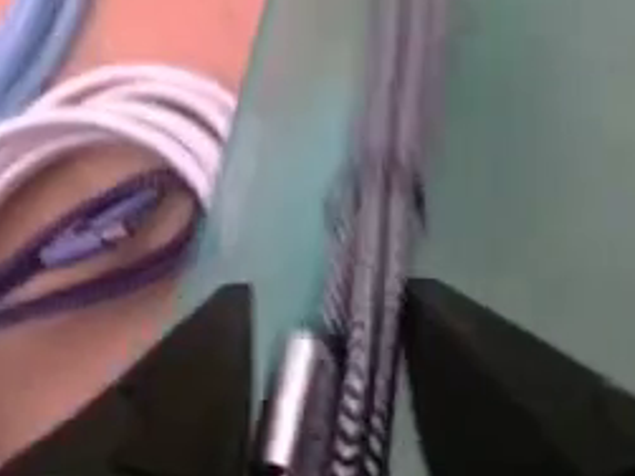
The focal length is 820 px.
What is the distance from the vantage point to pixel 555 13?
0.644 feet

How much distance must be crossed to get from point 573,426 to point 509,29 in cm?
14.8

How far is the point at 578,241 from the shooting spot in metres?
0.184

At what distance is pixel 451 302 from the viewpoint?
0.099m

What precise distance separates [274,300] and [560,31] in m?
0.092

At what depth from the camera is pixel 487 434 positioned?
0.080m

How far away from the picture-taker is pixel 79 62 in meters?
0.258

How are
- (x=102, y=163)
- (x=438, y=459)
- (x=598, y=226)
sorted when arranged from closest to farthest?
(x=438, y=459), (x=598, y=226), (x=102, y=163)

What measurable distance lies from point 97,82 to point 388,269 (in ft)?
0.543

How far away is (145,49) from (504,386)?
198mm

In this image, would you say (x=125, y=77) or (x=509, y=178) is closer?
(x=509, y=178)

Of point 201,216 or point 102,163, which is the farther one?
point 102,163

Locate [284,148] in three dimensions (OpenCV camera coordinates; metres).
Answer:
(-0.009, -0.023, 0.209)

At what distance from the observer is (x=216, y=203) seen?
21.3 cm

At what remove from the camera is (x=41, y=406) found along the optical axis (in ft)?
0.770

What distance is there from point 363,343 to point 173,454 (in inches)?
1.79

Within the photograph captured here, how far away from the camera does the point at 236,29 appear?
23.4 centimetres

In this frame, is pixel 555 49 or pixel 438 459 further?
pixel 555 49

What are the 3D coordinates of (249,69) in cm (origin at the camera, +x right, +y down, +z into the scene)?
(-1.9, -4.7, 22.5)

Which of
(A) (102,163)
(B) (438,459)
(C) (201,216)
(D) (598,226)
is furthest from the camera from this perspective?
(A) (102,163)

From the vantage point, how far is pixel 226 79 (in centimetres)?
23.2

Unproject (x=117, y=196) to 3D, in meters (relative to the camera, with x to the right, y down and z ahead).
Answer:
(-0.055, -0.012, 0.223)

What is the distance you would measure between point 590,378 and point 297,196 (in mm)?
129
